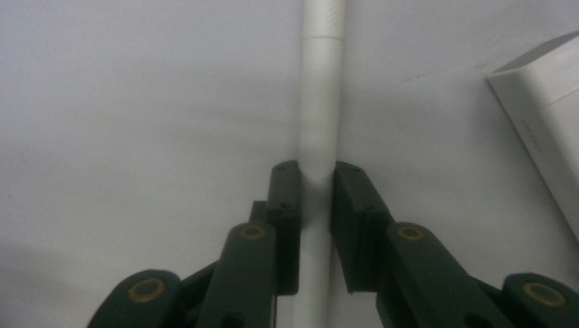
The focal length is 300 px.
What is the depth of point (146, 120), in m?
0.118
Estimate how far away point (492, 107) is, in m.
0.096
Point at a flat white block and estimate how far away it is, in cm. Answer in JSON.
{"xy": [540, 123], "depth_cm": 7.8}
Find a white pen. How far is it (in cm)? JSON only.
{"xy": [321, 82], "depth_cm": 8.0}
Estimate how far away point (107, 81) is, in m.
0.116
